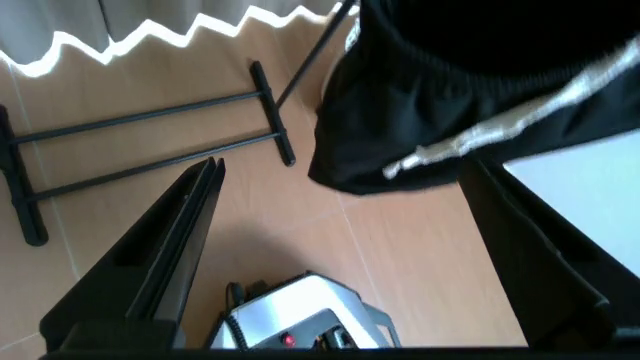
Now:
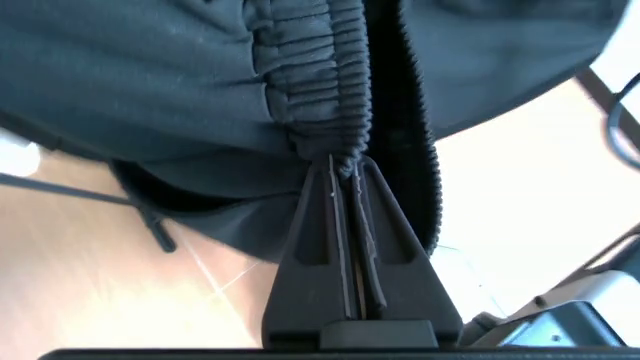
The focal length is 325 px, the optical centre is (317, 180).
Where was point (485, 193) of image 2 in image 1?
[409, 264]
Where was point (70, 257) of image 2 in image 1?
out of view
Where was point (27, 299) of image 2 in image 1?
out of view
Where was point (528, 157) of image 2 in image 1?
[449, 240]
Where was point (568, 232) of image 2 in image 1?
[467, 317]
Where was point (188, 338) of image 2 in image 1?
out of view
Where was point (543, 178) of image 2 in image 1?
[457, 262]
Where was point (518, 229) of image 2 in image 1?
[429, 306]
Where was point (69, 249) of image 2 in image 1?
out of view
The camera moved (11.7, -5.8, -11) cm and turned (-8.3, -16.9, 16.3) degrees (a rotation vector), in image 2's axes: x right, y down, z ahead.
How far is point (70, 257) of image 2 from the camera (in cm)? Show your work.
Match in image 1: out of view, so can't triangulate
Depth by eye: about 111.2 cm
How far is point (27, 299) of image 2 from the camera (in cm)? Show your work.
Match in image 1: out of view, so can't triangulate
Depth by eye: about 108.4 cm
